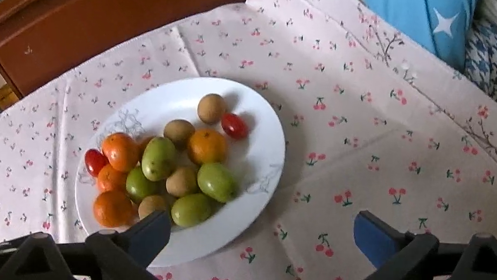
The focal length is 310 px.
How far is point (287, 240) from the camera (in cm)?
21.5
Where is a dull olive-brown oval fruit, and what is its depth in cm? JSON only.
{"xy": [211, 107], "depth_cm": 27.8}
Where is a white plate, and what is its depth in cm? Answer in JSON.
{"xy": [255, 159], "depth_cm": 25.3}
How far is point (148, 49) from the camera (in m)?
0.398
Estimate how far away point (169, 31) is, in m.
0.412
